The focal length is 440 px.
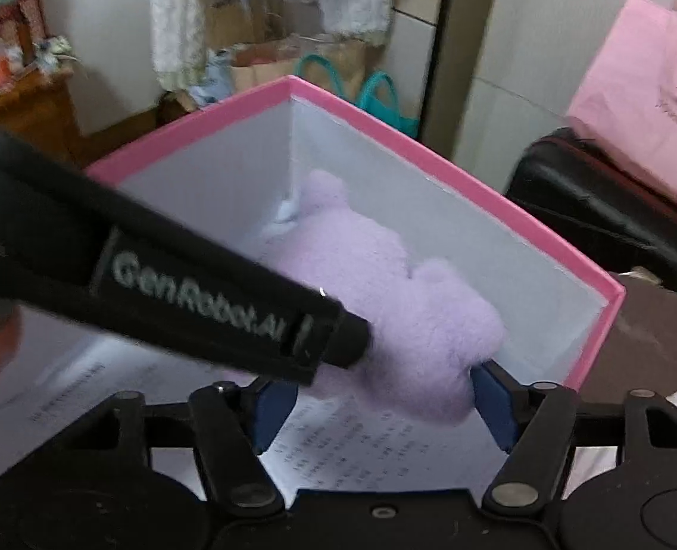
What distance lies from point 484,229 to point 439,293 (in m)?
0.07

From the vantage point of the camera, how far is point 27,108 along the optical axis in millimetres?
795

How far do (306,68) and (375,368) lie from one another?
3.073 feet

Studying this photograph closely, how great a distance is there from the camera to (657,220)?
0.55 metres

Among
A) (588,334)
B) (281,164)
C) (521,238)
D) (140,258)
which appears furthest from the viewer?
(281,164)

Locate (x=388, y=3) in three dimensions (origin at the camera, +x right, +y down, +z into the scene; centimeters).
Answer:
(11.0, -67.4, 95.1)

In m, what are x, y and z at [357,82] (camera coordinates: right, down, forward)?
(0.040, -0.479, 1.036)

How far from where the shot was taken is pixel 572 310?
174 millimetres

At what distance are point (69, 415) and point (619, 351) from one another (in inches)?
14.32

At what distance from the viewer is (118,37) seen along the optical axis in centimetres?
114.5

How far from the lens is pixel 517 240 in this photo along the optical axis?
0.592 feet

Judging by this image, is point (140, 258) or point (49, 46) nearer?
point (140, 258)

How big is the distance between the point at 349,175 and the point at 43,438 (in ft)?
0.76

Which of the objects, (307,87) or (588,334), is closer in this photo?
(588,334)

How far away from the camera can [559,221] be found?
64.1cm

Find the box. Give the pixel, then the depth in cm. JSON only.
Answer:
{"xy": [436, 162], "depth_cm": 19.4}

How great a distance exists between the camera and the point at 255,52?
3.364ft

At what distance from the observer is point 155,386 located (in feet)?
0.75
